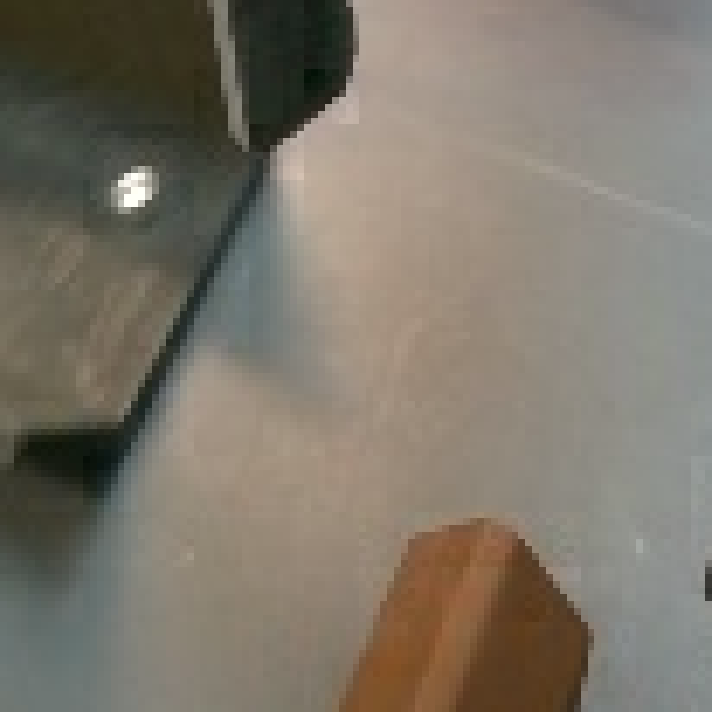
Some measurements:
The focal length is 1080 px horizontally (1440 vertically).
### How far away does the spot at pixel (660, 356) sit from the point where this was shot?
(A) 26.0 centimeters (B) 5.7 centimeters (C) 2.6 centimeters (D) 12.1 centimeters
A

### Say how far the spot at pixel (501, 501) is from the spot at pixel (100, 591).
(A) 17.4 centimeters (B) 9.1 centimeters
B

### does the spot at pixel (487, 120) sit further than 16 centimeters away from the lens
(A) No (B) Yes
B

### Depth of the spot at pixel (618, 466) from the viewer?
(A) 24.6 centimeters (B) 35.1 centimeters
A

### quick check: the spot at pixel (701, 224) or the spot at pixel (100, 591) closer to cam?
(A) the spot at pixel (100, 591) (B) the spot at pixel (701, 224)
A

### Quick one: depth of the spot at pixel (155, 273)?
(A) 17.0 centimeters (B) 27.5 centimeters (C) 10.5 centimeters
B

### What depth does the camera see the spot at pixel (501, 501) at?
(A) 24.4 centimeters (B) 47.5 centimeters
A

